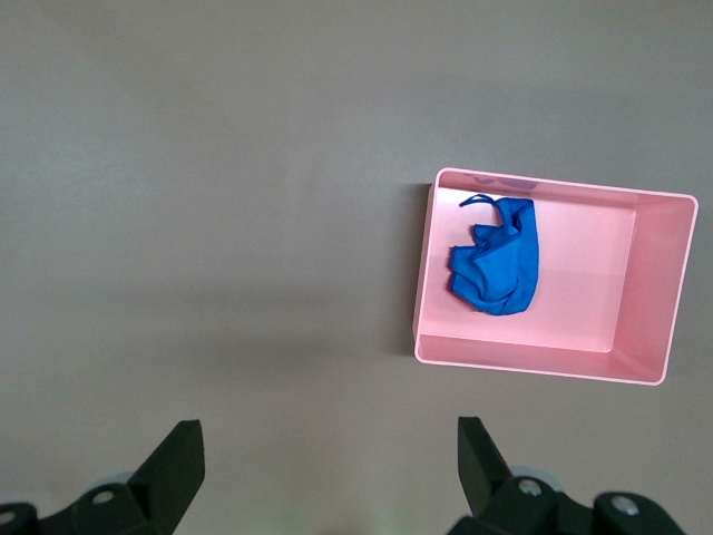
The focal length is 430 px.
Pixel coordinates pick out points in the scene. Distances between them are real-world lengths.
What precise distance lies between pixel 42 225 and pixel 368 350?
50.9 centimetres

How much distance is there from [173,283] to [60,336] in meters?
0.193

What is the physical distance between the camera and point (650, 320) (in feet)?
1.893

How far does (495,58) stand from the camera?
593 mm

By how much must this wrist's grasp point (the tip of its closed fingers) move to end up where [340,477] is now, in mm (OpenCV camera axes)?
(-19, 264, 503)

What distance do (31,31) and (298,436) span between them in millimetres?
688

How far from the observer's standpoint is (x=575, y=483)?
66.7cm

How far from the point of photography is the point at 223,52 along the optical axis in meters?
0.593

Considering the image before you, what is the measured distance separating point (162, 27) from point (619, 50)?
635mm

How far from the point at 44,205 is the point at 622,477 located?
96.3 cm

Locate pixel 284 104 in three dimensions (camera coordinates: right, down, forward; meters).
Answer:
(-0.104, -0.231, 0.601)

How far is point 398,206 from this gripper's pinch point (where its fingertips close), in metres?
0.482

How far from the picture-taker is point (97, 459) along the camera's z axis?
665 millimetres

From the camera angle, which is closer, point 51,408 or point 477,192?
point 477,192

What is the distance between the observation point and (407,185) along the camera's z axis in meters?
0.614

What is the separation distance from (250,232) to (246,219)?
0.77 inches

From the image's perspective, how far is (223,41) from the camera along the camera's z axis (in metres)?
0.592

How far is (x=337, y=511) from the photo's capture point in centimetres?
67.4

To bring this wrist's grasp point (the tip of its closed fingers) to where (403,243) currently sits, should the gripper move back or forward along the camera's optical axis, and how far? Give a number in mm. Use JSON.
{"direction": "forward", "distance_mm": 460}

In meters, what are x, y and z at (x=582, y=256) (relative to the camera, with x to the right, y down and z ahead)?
(0.325, -0.018, 0.625)

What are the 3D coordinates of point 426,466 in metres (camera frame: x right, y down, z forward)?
(0.104, 0.305, 0.665)

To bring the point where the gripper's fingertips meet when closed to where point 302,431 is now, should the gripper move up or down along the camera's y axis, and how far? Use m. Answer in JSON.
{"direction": "down", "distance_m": 0.189}

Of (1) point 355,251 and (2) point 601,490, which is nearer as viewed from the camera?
(1) point 355,251

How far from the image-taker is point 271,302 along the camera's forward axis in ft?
2.079

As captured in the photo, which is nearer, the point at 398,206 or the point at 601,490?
the point at 398,206
